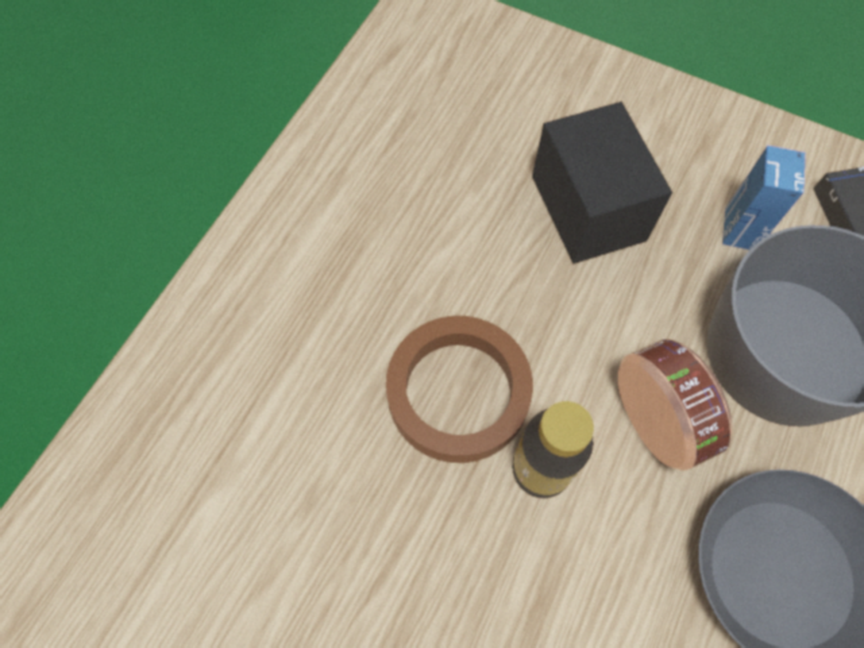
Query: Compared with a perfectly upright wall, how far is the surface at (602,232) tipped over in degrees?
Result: 0 deg
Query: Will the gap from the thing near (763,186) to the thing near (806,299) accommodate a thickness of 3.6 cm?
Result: no
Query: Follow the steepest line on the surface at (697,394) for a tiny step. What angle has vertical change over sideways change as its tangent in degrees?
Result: 10 deg
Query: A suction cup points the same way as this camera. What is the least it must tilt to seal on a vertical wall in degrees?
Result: 66 deg
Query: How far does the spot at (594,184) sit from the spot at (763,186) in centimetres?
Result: 11.7 cm
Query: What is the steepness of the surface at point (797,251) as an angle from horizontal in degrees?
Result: 84 deg
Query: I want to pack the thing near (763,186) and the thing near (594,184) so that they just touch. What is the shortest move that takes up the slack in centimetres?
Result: 6.0 cm
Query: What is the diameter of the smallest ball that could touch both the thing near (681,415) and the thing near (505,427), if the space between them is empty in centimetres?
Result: 6.0 cm
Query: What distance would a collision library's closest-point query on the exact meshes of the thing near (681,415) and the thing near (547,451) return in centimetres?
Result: 5.2 cm
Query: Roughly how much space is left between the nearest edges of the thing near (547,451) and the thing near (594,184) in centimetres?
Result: 14.5 cm
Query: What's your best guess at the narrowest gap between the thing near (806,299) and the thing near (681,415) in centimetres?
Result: 3.3 cm
